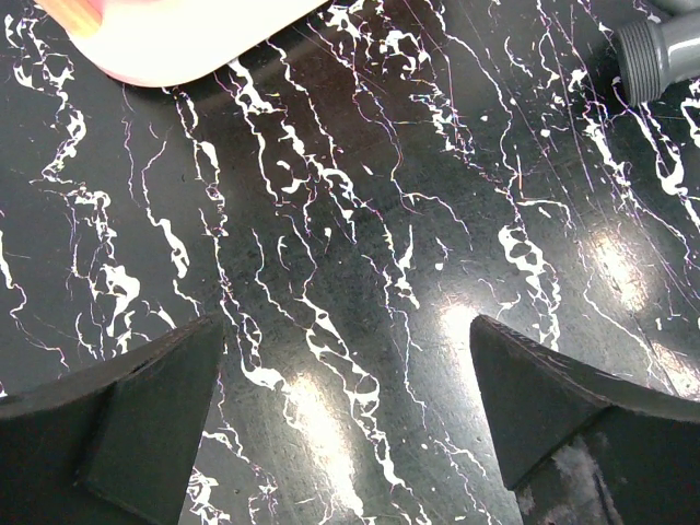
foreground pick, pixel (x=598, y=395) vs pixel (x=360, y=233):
Pixel (x=598, y=395).
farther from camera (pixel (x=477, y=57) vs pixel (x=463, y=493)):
Pixel (x=477, y=57).
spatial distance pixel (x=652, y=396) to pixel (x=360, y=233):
10.4 inches.
